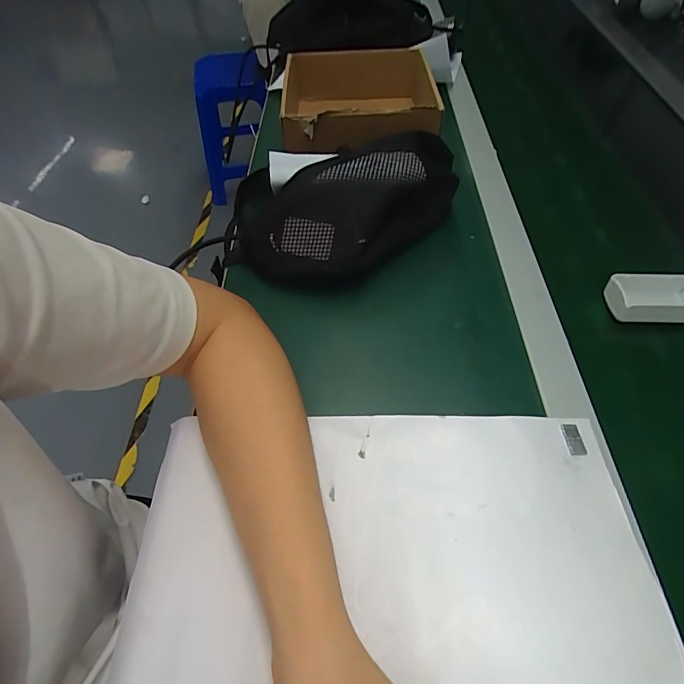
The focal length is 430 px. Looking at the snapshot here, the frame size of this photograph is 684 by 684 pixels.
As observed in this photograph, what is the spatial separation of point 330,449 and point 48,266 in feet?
0.729

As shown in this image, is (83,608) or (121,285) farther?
(83,608)

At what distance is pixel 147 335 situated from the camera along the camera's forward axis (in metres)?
0.272

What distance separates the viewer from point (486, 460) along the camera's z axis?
0.323 m

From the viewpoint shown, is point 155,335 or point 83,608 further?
point 83,608

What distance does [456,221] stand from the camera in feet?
1.550

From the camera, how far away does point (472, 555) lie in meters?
0.287

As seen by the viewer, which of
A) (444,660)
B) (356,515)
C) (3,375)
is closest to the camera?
(3,375)

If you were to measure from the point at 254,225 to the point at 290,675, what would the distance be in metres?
0.395

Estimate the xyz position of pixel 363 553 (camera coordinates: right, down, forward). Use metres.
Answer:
(0.015, 0.147, 0.295)

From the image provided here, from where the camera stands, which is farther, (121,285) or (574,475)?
(574,475)

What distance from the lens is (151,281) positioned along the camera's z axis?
0.925ft

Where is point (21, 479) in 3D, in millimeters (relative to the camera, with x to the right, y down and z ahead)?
(-187, 80, 248)

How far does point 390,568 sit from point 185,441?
18.8 centimetres

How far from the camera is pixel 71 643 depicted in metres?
0.316

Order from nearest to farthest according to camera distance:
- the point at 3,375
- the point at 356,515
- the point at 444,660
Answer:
the point at 3,375 < the point at 444,660 < the point at 356,515

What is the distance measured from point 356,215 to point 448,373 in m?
0.204

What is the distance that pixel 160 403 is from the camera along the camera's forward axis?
1213 mm

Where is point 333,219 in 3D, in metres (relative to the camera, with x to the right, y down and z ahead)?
(-0.008, -0.123, 0.428)

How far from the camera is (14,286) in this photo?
0.210m

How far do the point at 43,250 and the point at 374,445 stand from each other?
0.828 ft

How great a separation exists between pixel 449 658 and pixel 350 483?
0.397 ft

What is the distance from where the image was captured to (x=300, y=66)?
677 mm
